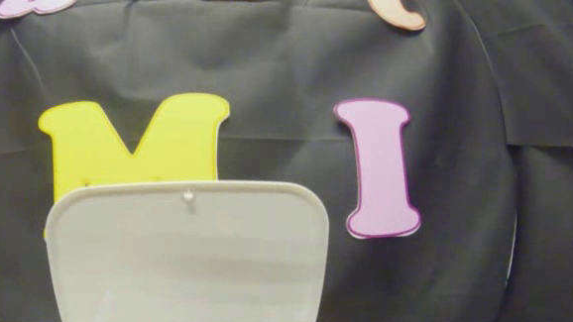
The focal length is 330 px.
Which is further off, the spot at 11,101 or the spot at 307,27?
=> spot at 307,27
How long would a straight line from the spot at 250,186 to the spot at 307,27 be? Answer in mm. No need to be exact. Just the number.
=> 583
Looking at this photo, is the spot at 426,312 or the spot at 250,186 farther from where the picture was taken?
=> spot at 426,312
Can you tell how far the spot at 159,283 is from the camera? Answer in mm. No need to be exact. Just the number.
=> 172
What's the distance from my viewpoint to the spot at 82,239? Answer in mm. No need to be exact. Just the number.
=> 155
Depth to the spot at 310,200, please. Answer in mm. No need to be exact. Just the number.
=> 207
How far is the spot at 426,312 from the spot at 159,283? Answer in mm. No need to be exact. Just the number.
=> 681
